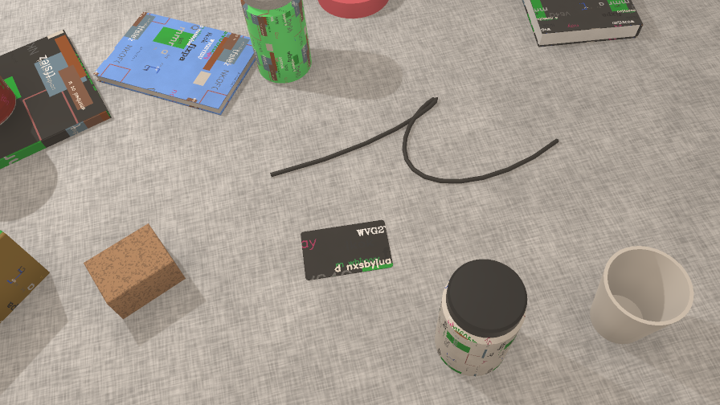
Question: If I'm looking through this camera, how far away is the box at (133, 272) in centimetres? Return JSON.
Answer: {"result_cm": 54.3}

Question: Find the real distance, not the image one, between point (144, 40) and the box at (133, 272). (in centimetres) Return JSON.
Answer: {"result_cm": 33.9}

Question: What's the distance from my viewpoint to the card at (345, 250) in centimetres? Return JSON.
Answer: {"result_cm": 59.0}

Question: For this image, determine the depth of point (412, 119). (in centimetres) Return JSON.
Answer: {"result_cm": 66.8}

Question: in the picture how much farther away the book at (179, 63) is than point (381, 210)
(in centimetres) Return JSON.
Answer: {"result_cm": 10.7}

